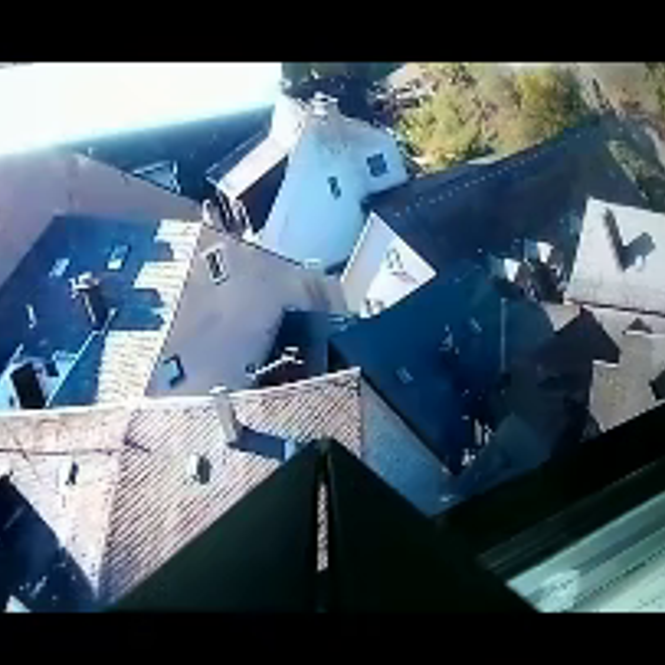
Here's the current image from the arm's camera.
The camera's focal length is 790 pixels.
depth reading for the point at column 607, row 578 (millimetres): 534
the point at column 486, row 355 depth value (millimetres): 492
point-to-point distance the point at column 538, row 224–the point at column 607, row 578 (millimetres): 242
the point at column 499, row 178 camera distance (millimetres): 516
